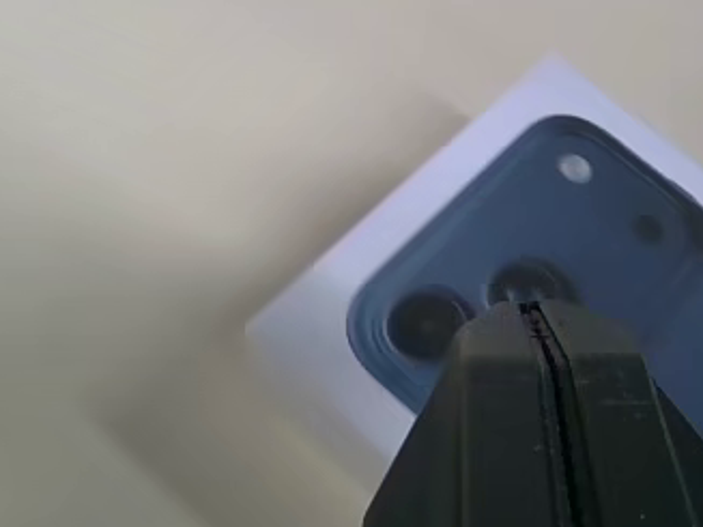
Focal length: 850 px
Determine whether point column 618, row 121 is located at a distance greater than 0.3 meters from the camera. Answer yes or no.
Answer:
No.
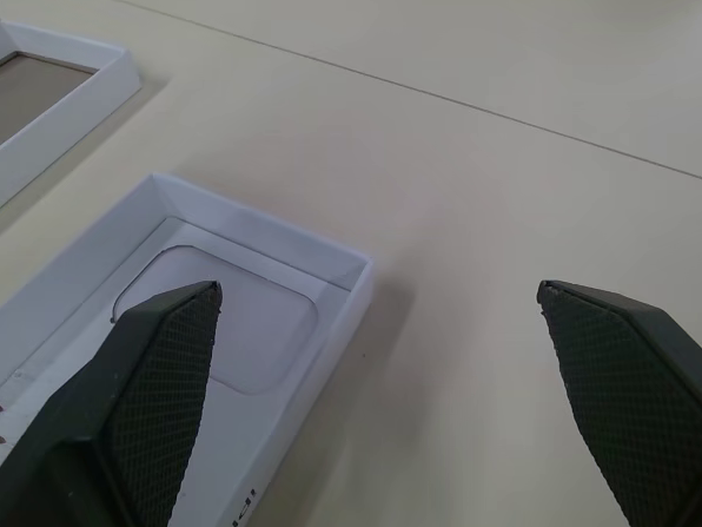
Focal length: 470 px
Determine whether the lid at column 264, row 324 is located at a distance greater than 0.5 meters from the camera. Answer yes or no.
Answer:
No.
